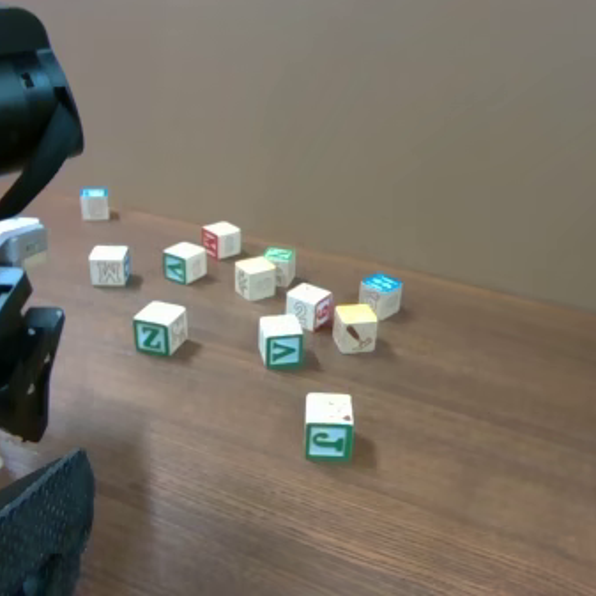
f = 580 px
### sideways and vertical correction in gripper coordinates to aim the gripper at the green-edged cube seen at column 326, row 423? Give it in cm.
Left by 2.9 centimetres, down by 15.7 centimetres

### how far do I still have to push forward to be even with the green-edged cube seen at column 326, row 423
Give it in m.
About 0.210 metres

